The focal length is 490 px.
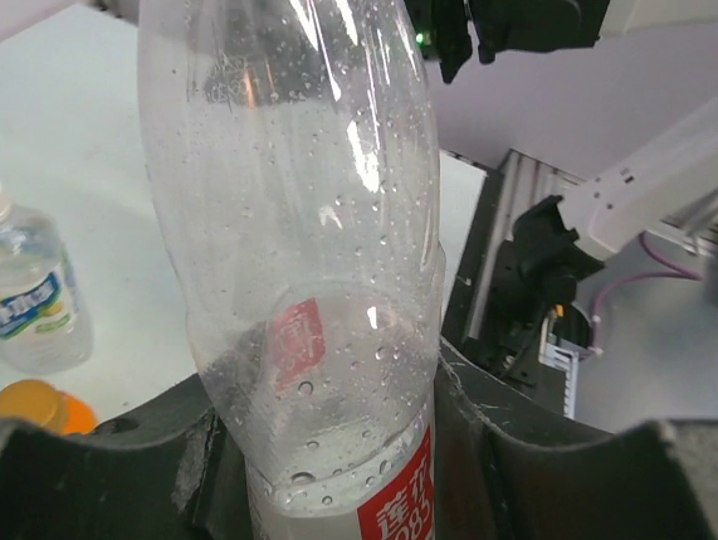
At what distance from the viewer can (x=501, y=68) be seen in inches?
27.90

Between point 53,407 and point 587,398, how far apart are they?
50.8 cm

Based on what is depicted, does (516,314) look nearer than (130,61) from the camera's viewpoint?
Yes

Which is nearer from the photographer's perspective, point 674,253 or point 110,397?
point 110,397

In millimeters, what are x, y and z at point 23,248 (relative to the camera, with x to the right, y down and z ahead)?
(-227, -14, 325)

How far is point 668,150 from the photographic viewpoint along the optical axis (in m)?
0.42

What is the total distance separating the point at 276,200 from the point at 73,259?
50.3cm

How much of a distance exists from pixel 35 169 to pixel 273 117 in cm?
60.3

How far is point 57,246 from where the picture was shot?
1.144 feet

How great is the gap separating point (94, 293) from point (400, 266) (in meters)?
0.48

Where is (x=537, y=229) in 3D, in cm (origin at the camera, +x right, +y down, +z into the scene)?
(18.1, -4.1, 50.1)

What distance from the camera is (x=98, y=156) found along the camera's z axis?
591 mm

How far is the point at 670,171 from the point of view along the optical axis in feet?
1.35

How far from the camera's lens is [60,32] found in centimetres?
72.1

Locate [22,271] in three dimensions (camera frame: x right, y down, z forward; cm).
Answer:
(-22.9, 0.1, 32.7)

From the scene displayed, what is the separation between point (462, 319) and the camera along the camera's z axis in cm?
57.5

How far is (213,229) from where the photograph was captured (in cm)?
8.4

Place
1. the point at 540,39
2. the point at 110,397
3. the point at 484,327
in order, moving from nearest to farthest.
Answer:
the point at 540,39 < the point at 110,397 < the point at 484,327

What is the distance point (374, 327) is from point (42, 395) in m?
0.31

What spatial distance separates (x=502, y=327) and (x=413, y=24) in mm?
369

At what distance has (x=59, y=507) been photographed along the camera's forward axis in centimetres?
3.0

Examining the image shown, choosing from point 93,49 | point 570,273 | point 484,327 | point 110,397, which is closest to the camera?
point 110,397

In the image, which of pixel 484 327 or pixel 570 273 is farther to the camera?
pixel 484 327
